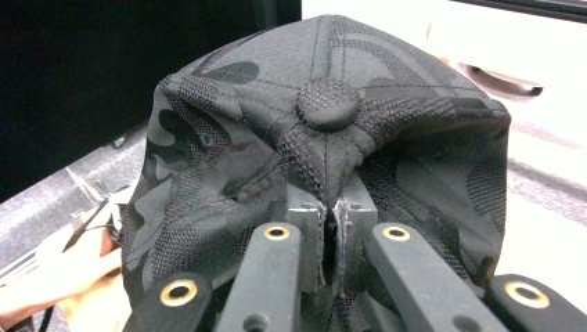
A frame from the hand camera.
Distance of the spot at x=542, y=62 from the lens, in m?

approx. 1.319 m

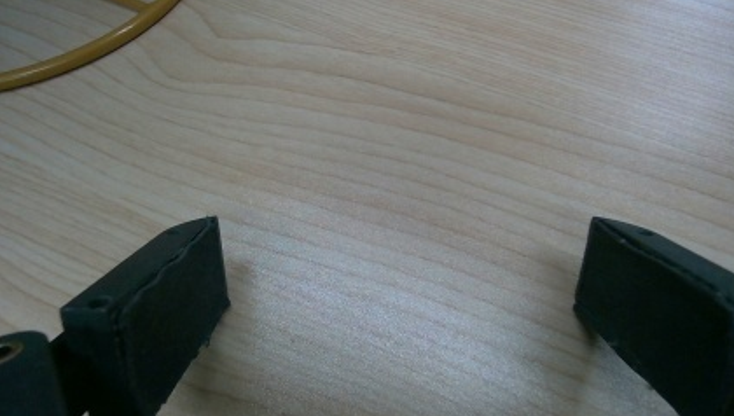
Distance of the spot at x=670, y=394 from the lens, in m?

approx. 0.063 m

